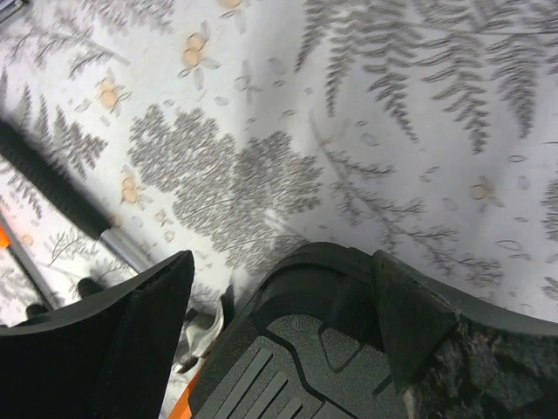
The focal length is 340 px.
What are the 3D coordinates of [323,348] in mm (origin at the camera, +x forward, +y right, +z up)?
(139, 17, -55)

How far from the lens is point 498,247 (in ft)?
0.562

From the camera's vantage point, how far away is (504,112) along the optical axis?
15.2cm

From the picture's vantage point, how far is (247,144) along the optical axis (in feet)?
0.620

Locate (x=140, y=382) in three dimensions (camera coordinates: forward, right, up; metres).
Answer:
(0.093, -0.039, -0.047)

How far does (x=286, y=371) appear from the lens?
147 mm

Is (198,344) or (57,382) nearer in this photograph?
(57,382)

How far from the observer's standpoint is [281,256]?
0.205 m

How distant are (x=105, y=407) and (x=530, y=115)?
189 millimetres

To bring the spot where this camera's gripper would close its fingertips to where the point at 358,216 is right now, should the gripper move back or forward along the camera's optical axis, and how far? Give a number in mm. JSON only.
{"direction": "forward", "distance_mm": 36}

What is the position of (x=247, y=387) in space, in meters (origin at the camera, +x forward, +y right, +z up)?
(0.156, -0.016, -0.080)

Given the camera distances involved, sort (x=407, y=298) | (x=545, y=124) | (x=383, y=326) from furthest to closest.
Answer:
1. (x=545, y=124)
2. (x=383, y=326)
3. (x=407, y=298)

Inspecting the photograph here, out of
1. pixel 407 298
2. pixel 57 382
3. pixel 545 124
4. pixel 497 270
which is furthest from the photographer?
pixel 497 270

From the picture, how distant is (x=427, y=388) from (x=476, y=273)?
112 millimetres

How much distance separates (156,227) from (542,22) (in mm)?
225

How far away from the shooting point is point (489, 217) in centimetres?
16.8

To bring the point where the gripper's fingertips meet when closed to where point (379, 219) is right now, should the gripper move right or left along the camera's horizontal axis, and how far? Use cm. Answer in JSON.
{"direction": "right", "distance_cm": 5.3}

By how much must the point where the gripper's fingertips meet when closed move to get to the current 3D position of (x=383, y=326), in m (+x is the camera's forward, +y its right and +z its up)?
(-0.023, 0.038, -0.024)

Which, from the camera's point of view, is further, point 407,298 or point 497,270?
point 497,270

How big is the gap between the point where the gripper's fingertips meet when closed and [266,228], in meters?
0.054

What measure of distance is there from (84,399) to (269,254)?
0.142 m

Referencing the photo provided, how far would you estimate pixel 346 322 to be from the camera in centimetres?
13.6

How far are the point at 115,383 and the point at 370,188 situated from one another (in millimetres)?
142

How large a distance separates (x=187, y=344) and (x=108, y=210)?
0.105 m

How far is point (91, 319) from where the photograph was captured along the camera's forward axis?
2.87 inches

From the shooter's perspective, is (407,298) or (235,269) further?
(235,269)

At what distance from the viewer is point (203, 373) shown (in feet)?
0.550
